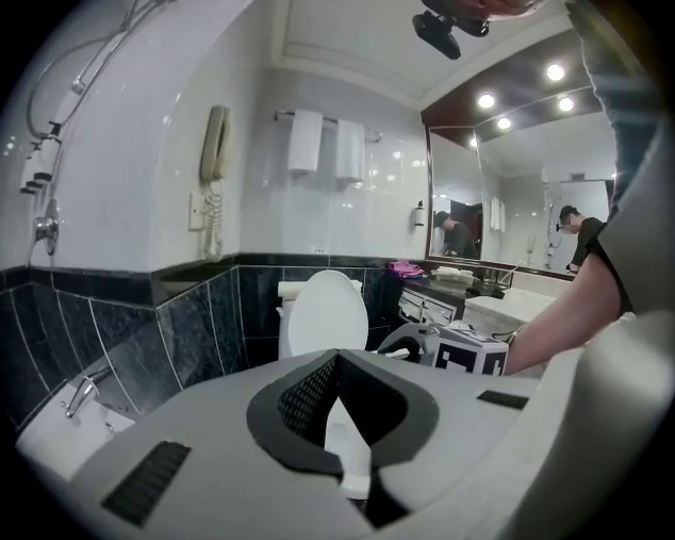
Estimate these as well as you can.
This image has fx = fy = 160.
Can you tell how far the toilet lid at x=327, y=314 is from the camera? 26 inches
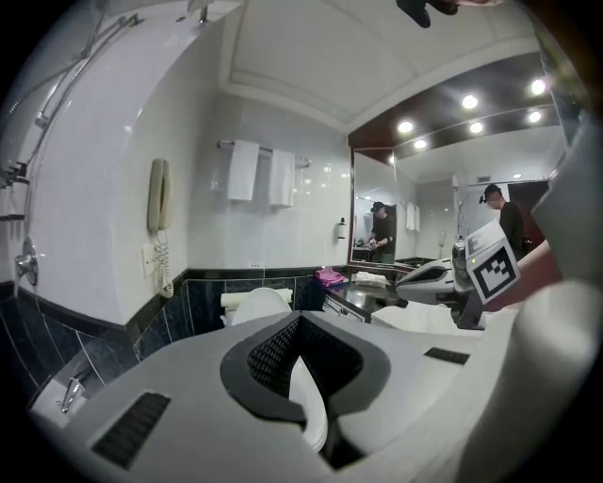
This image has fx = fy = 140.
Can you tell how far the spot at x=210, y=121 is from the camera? 26 inches
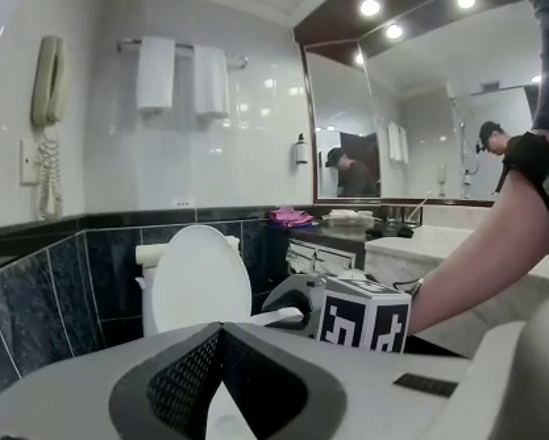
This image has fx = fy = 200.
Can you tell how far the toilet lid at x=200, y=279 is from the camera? 25 inches
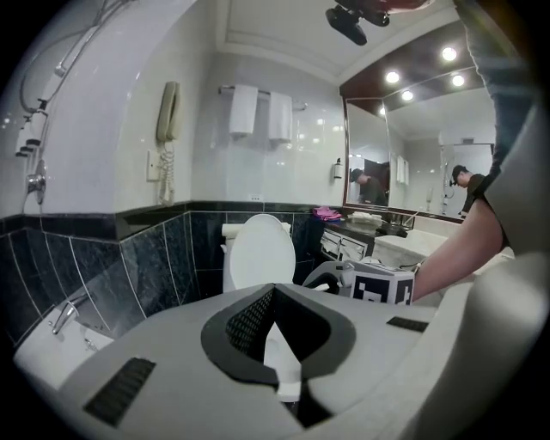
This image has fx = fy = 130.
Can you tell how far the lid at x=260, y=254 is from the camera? 26 inches
